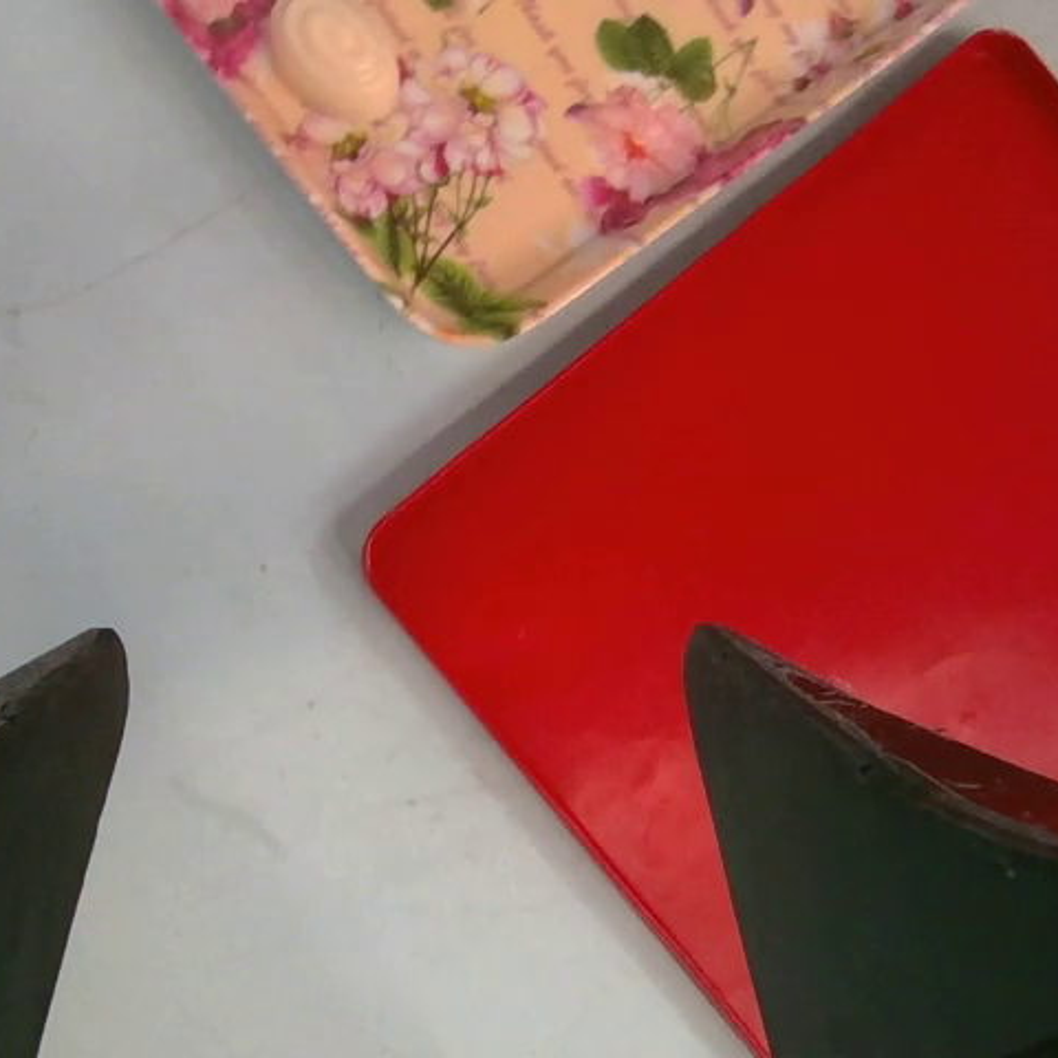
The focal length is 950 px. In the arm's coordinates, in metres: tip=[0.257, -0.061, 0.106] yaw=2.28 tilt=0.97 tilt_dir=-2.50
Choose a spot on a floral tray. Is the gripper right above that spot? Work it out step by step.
Floral tray: at (589, 109)
Where the gripper would land: (369, 631)
Gap right in the picture ≈ 0.061 m
Gap up in the picture ≈ 0.144 m
Picture right, in the arm's axes = (cos(yaw), sin(yaw)) = (cos(2.28), sin(2.28)) = (-0.651, 0.759)
Picture up, in the arm's axes = (-sin(yaw), cos(yaw)) = (-0.759, -0.651)
Move = gap right * picture right + gap up * picture up = 0.061 * (-0.651, 0.759) + 0.144 * (-0.759, -0.651) = (-0.149, -0.047) m
New position = tip + move = (0.257, -0.061) + (-0.149, -0.047) = (0.108, -0.108) m
Distance to move = sqrt((-0.149)^2 + (-0.047)^2) = 0.156 m
Lined up (within 0.02 m)? 0.156 >= 0.02, so no
